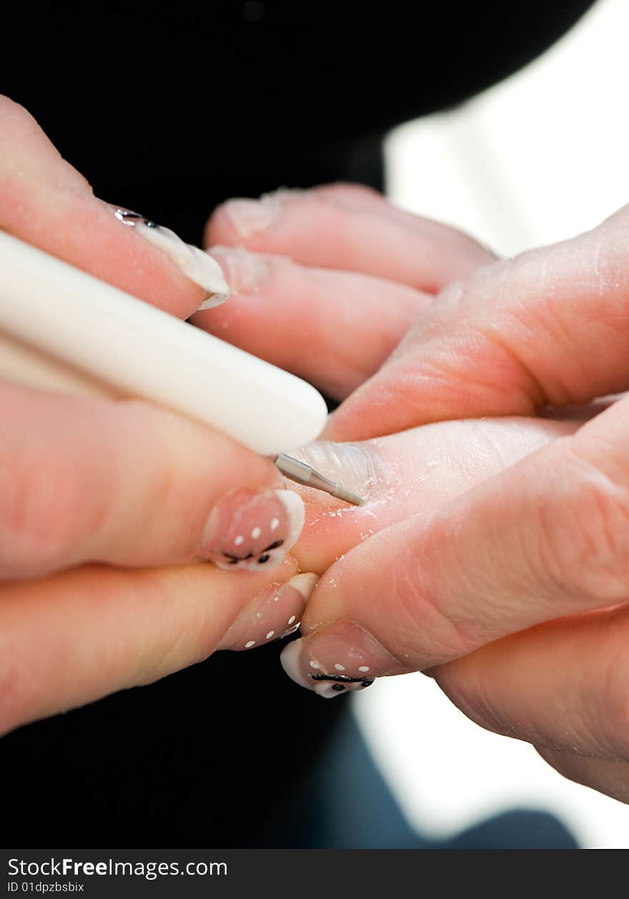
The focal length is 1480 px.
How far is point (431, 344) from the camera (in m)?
0.238
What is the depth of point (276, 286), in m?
0.274
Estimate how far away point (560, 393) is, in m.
0.233
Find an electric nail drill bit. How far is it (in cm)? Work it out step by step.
Pixel: (314, 479)
Edge pixels: (275, 459), (362, 504)
Apparent size = √((362 − 275)² + (504 − 459)²) = 98 px
Real size ≈ 1.2 cm
Distance from the camera = focal length × real size ÷ apparent size = 1480 × 1.2 ÷ 98 = 18.1 cm
